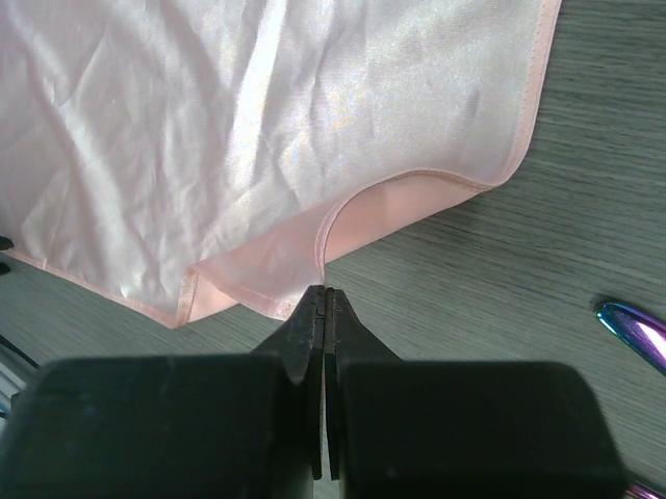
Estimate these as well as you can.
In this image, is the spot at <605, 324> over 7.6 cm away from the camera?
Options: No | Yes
Yes
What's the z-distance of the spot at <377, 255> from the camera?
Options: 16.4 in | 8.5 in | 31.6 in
8.5 in
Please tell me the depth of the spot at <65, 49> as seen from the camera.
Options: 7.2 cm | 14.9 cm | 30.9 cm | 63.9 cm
30.9 cm
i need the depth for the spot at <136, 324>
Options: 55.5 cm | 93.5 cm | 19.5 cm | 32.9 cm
32.9 cm
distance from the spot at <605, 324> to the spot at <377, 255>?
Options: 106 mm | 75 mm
106 mm
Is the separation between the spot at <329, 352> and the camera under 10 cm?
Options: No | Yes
Yes
